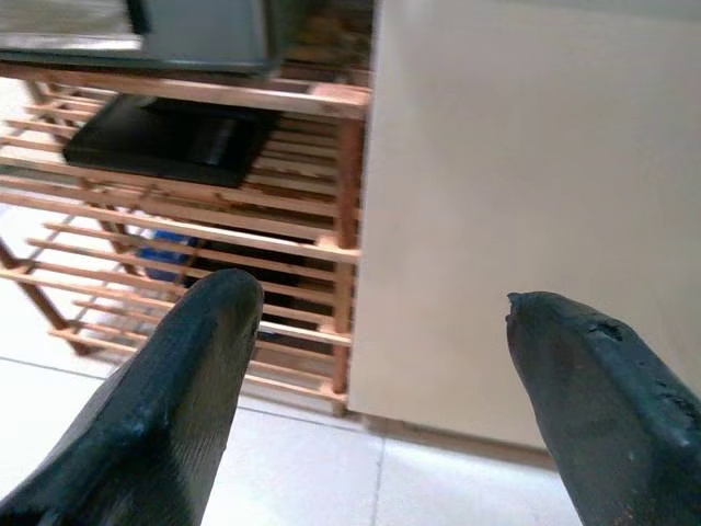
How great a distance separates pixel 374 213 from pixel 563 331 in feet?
1.13

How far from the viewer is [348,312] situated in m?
0.58

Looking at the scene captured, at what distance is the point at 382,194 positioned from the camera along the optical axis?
0.40 meters

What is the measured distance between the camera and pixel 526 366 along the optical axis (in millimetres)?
94

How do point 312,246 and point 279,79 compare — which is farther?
point 312,246

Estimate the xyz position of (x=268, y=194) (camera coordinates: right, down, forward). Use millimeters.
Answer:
(-104, -78, 555)

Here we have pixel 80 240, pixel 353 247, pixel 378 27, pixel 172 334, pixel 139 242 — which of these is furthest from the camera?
pixel 80 240

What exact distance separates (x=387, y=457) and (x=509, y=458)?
0.725ft

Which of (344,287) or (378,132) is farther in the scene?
(344,287)

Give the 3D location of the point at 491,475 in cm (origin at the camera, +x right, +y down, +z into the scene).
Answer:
(24.8, 38.8, 76.9)

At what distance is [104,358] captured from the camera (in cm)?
90.7

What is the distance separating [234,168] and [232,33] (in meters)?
0.21

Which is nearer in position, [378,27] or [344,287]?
[378,27]

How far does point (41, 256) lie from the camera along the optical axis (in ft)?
3.61

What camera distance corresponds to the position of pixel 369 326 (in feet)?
1.83

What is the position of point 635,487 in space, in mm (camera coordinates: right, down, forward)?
(41, 33, 62)

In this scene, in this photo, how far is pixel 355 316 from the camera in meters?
0.55

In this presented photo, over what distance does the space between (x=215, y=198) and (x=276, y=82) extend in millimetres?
222

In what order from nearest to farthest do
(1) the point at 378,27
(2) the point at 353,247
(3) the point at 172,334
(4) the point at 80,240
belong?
(3) the point at 172,334 → (1) the point at 378,27 → (2) the point at 353,247 → (4) the point at 80,240

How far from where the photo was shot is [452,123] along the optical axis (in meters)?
0.34

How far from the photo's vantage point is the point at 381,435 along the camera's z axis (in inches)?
32.01

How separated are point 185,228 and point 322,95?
25.9cm
